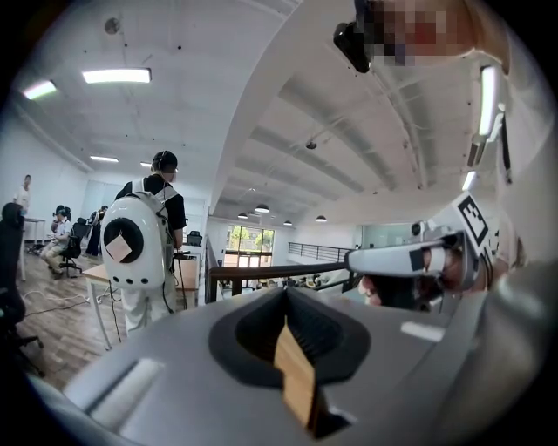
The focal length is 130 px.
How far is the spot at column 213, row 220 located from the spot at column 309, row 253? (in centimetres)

About 566.2 centimetres.

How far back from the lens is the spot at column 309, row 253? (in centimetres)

About 733.6 centimetres.

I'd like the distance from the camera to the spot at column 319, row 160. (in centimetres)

About 389.1 centimetres.

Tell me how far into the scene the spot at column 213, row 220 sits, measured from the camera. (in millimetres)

About 6602 millimetres.

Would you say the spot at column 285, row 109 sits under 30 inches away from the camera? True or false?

False.

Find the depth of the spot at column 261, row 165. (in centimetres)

About 444.8 centimetres.

